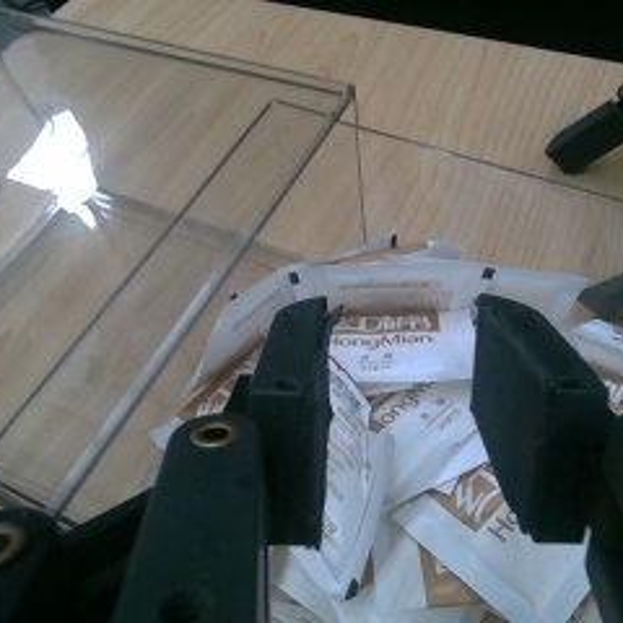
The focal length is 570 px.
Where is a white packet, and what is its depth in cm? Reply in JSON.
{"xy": [424, 414], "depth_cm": 17.5}
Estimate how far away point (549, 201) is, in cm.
17.5
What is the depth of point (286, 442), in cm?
7.5
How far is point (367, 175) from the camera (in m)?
0.201
